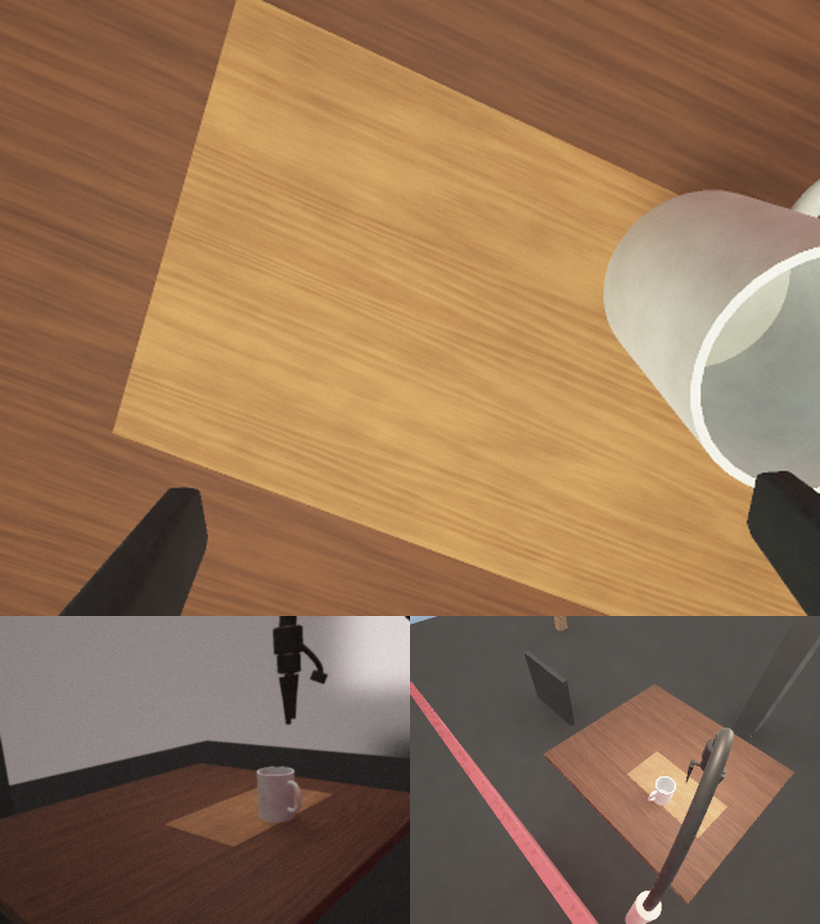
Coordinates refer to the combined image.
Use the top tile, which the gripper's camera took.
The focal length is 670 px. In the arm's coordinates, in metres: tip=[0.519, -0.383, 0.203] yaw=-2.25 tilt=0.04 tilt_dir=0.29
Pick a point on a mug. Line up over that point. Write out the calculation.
Mug: at (779, 343)
Spot straight below the gripper: (443, 244)
Error right in the picture ≈ 0.146 m
Error up in the picture ≈ -0.043 m
Picture right, in the arm's axes = (cos(yaw), sin(yaw)) = (cos(-2.25), sin(-2.25)) = (-0.628, -0.778)
Picture up, in the arm's axes = (-sin(yaw), cos(yaw)) = (0.778, -0.628)
Move = error right × picture right + error up × picture up = 0.146 × (-0.628, -0.778) + (-0.043) × (0.778, -0.628) = (-0.125, -0.087) m
New position = tip + move = (0.519, -0.383) + (-0.125, -0.087) = (0.394, -0.470) m
Length of the move = √((-0.125)² + (-0.087)²) = 0.152 m
Lined up before the move (within 0.02 m)? 0.152 ≥ 0.02, so no
